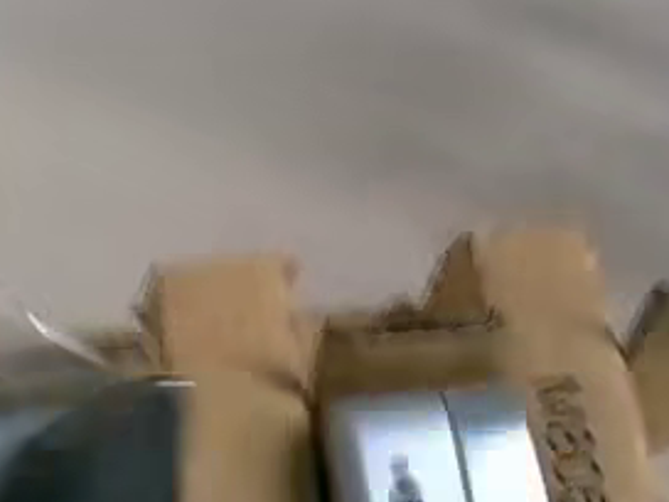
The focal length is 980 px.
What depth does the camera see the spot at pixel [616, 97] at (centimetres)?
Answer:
21.1 cm or so.
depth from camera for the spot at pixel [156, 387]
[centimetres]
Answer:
Roughly 11.1 cm from the viewpoint.
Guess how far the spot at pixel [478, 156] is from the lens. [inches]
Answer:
7.8 in from the camera.
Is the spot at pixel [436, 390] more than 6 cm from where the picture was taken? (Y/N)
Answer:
Y.
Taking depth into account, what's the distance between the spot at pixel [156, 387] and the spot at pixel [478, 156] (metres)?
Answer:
About 0.107 m apart.
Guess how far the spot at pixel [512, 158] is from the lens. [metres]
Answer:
I'd say 0.200 m.
